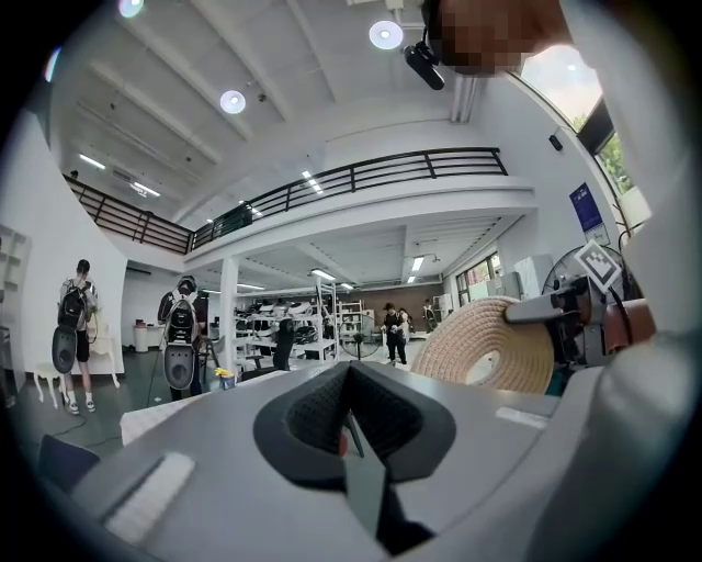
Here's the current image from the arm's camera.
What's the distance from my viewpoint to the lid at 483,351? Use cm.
16.8cm.
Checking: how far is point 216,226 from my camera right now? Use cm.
350.1cm.
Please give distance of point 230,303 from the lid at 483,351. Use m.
3.594m.
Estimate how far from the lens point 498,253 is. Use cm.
274.3cm.
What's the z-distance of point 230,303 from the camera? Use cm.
276.4cm.
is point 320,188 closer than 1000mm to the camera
Nope.
